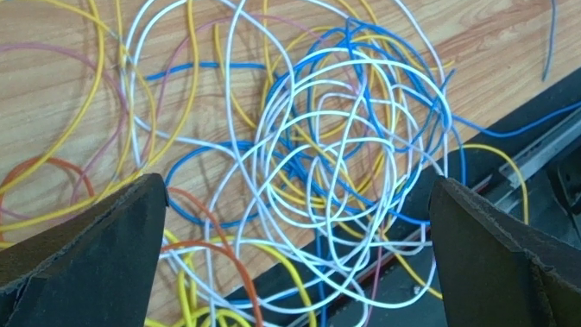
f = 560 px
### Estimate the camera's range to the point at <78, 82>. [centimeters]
Depth: 23.8cm.

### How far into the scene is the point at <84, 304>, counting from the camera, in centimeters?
Its depth is about 9.4cm.

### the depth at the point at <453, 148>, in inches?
It's 14.6in away.

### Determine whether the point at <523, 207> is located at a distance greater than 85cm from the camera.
no

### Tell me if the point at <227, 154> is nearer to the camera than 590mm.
yes

